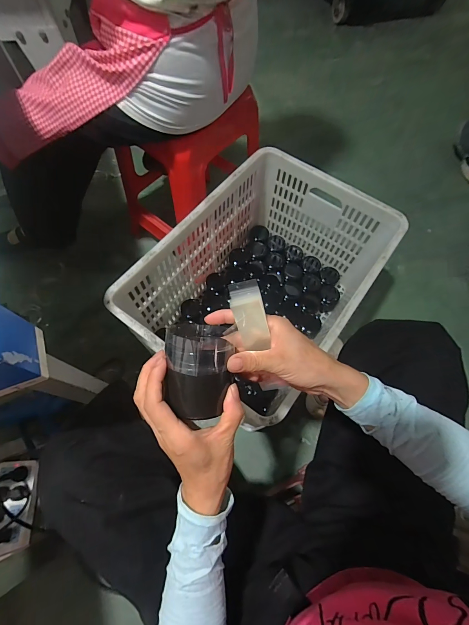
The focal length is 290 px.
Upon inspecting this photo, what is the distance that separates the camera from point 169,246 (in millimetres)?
663

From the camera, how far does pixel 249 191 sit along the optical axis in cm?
83.3

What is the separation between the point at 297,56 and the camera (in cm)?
151.3

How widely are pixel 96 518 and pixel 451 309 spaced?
4.119 feet

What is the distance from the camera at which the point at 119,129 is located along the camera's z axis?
620 mm

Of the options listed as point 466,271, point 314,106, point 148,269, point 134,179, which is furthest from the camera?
point 314,106

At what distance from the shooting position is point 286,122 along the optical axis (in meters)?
1.134

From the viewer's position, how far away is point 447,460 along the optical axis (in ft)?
0.915

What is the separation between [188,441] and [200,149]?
0.625 meters

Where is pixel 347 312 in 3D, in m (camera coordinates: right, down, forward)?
(0.225, 0.000, 0.583)

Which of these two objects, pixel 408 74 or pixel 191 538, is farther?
pixel 408 74

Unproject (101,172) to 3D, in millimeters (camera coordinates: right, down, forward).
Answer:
(-523, -552, 1151)

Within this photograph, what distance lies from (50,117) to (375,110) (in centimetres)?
143.1

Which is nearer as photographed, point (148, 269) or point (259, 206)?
point (148, 269)

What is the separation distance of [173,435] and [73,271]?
3.001 ft

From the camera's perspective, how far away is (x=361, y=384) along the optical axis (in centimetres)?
28.5

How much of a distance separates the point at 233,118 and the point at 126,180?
389mm

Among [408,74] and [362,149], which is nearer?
[362,149]

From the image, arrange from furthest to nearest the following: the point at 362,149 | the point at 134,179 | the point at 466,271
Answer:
the point at 362,149 > the point at 466,271 > the point at 134,179

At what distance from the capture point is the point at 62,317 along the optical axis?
3.104 feet

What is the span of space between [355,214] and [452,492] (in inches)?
25.28

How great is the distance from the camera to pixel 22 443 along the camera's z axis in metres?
0.734

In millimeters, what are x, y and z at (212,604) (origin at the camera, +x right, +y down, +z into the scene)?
(-22, 287, 287)
